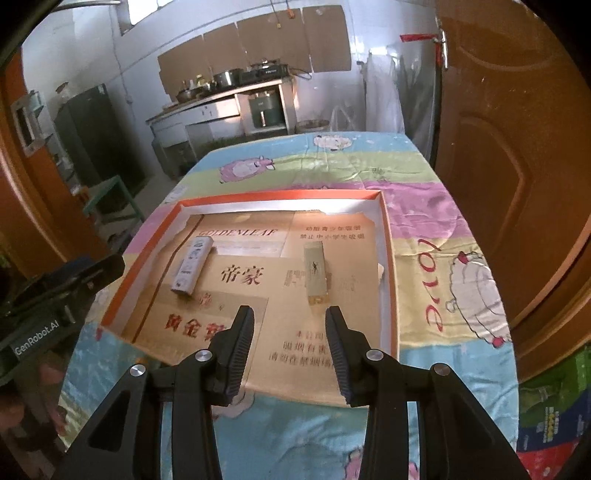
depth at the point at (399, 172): 13.4 in
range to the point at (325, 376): 6.2 in
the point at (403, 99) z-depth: 45.4 in
